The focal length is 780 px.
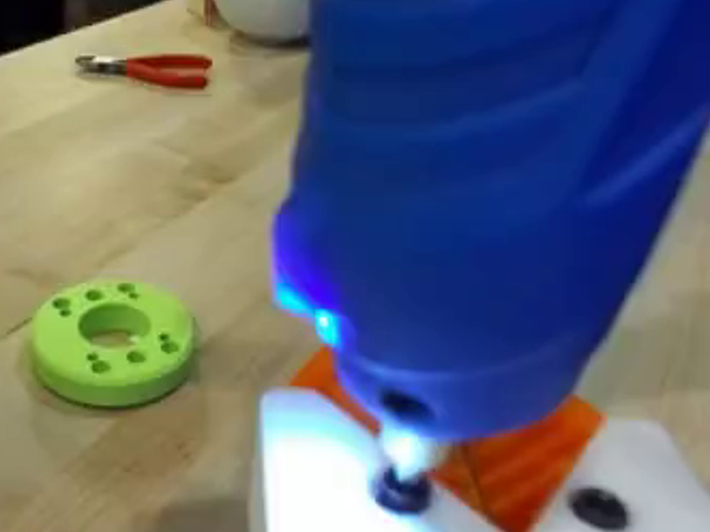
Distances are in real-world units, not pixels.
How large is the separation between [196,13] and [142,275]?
546 millimetres

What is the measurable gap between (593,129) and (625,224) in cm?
1.6

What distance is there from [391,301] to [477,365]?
1.7cm

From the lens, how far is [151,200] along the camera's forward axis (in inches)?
21.69

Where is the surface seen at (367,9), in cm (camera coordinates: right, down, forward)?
(0.1, -3.0, 9.6)

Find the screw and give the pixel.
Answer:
(404,490)

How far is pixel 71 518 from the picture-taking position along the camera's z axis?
319mm

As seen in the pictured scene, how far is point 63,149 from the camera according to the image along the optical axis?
592 millimetres

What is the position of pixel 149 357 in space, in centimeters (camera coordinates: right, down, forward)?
(-10.3, 4.6, 38.2)

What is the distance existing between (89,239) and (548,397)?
42.7cm

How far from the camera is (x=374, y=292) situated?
0.112 m

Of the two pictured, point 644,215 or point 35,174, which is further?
point 35,174

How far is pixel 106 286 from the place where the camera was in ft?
1.391

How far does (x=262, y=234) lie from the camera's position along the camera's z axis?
1.762ft

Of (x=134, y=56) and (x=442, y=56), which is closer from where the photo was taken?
(x=442, y=56)

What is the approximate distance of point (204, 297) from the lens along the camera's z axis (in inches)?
18.38

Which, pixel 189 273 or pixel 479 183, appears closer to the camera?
pixel 479 183

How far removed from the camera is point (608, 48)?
0.092 m
